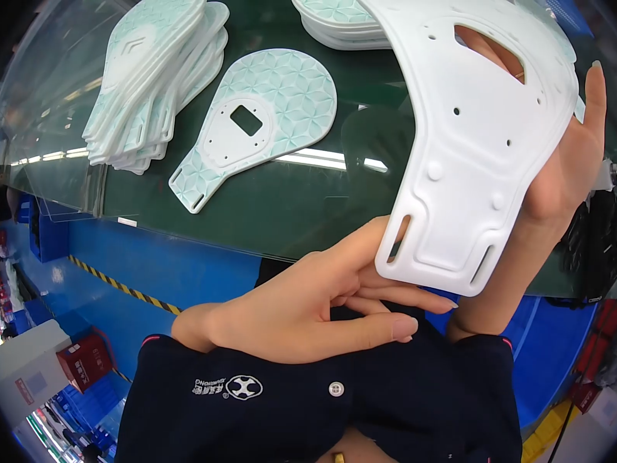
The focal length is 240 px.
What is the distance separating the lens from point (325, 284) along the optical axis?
4.27 inches

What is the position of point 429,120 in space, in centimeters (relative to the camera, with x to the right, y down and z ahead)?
(5.2, -4.9, 8.5)

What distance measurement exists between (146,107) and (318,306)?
29.8 cm

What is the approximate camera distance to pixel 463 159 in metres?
0.090

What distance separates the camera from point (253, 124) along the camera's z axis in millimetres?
275

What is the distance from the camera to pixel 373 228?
0.369 ft

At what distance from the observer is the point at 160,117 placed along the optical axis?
0.241m

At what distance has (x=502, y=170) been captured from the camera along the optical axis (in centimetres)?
8.8

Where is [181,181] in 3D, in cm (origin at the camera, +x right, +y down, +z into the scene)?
(-17.6, -6.9, 29.0)

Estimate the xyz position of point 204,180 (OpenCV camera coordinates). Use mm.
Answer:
(-137, -68, 286)

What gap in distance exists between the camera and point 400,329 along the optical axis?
107 mm

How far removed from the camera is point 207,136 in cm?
28.0

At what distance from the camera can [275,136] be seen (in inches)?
10.79
